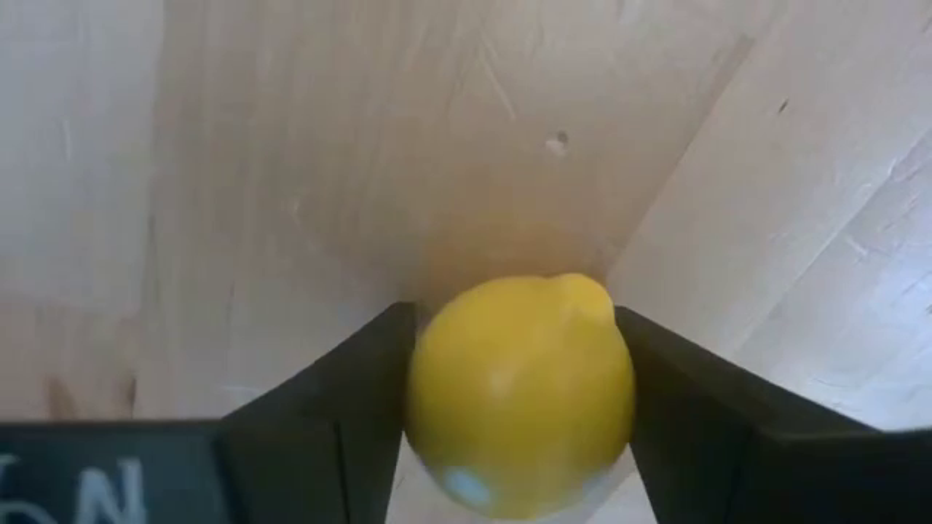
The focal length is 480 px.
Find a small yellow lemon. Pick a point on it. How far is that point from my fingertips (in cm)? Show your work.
Where the fingertips would meet: pixel (510, 341), depth ≈ 10.9 cm
Small yellow lemon: pixel (519, 422), depth ≈ 8.2 cm
Ahead = object depth - fingertip depth = 8.2 - 10.9 = -2.7 cm
Right of the fingertips ≈ -0.1 cm
Down from the fingertips ≈ 1.0 cm
Straight-line distance = √(ahead² + right² + down²) = √((-2.7)² + (-0.1)² + 1.0²) = 2.9 cm
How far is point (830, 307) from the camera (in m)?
0.104
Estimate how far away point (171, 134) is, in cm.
7.7
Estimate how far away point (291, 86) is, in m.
0.075
